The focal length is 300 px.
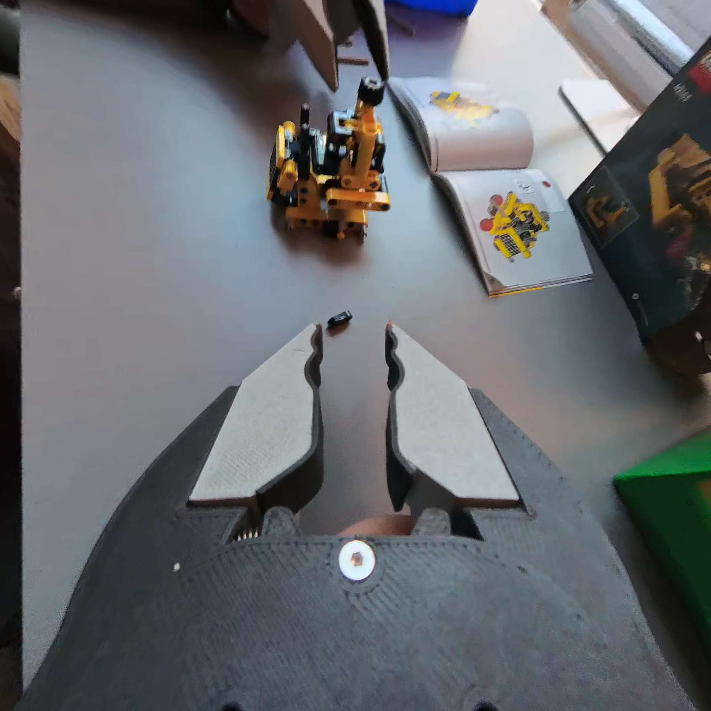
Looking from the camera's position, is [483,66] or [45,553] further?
[483,66]

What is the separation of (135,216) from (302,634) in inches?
8.75

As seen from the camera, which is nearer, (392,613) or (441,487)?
(392,613)

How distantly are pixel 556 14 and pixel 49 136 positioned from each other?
0.43 m

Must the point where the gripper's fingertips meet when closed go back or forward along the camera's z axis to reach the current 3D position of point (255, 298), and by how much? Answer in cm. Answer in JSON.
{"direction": "forward", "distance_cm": 2.2}

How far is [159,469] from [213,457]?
11 millimetres

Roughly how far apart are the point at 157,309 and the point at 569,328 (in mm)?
266

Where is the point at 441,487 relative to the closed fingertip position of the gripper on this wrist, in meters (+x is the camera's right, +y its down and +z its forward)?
(0.019, 0.043, -0.088)

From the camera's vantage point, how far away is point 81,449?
0.13 meters

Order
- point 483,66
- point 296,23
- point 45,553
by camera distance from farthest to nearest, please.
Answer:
point 483,66
point 296,23
point 45,553

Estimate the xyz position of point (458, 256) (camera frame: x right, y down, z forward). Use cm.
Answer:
(7.6, -7.3, 21.9)

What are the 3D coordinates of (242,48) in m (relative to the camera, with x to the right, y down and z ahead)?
(-0.098, -0.266, 0.258)

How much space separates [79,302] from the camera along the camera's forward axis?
0.15 metres

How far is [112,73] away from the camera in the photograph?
21.8cm

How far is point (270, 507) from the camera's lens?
0.212ft

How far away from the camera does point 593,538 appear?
5.7 centimetres

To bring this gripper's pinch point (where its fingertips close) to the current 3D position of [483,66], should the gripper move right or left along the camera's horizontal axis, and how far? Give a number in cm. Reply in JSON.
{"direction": "right", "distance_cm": 14.2}

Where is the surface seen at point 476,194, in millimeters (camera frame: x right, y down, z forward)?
(92, -122, 227)

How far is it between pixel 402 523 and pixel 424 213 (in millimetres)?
210

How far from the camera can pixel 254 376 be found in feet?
0.32

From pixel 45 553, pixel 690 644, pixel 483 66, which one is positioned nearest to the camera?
pixel 45 553

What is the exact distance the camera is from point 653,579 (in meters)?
0.16

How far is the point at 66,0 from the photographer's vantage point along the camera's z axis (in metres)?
0.24

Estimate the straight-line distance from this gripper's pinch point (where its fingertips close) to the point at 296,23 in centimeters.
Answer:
20.3

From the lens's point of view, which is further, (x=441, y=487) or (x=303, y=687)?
(x=441, y=487)

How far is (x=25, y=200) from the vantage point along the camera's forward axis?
0.554 feet

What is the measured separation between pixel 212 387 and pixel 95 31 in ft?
1.00
